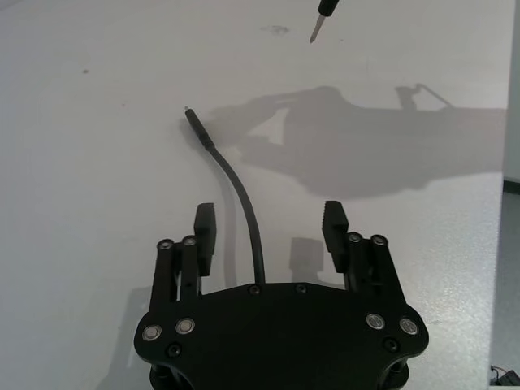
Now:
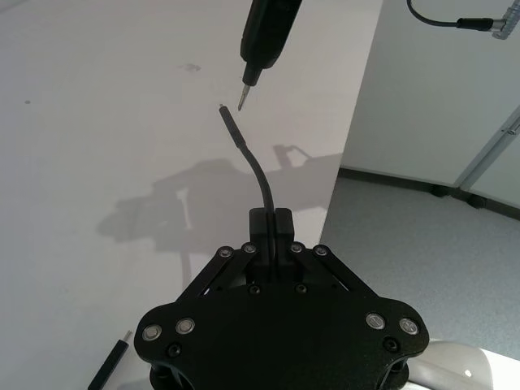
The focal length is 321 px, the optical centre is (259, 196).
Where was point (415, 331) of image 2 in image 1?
on the gripper
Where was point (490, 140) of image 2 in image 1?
out of view
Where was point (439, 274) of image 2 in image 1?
out of view
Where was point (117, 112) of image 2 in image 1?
[183, 81]
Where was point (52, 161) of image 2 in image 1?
[107, 138]
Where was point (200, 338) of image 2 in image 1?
on the gripper
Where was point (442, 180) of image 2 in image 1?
out of view
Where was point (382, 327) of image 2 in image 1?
on the gripper
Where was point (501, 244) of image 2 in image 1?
out of view
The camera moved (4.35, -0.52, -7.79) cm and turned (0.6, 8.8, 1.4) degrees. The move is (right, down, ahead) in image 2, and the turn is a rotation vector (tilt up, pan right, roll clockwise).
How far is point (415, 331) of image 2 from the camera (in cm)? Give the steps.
In image 1: it moves with the camera, so can't triangulate
Depth ≈ 10.0 cm
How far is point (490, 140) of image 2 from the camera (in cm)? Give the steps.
In image 1: out of view, so can't triangulate
Depth ≈ 110.1 cm
